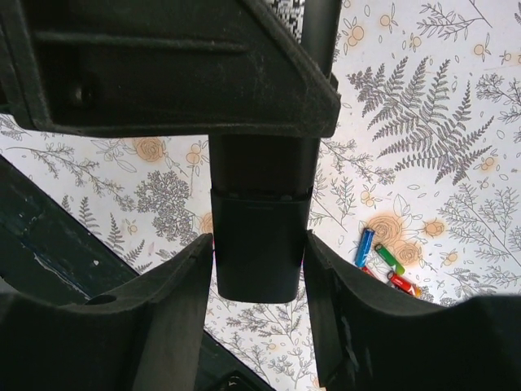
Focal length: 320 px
the blue battery lateral offset from jaws (centimeters; use signs: + is right) = 10.9
gripper advance to level with the blue battery (centimeters) = 9.5
